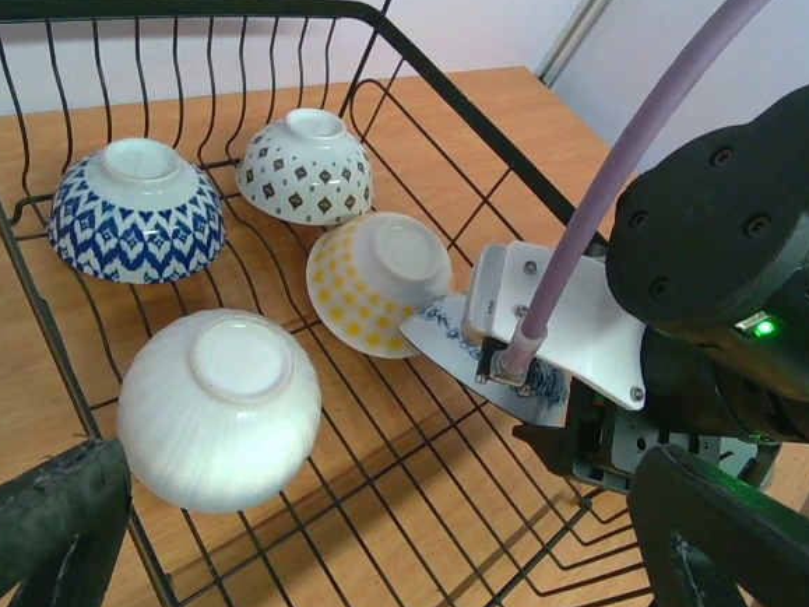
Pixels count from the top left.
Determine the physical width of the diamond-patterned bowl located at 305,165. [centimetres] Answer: Just about 9.7 cm.
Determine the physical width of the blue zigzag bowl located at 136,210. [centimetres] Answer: Just about 10.6 cm.
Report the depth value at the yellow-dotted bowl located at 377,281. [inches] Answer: Roughly 14.4 in.
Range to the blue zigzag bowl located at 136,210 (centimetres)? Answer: I'd say 32.9 cm.
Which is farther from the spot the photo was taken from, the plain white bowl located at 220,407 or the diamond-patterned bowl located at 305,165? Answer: It would be the diamond-patterned bowl.
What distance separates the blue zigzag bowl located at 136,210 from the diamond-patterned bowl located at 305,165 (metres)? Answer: It comes to 0.127 m.
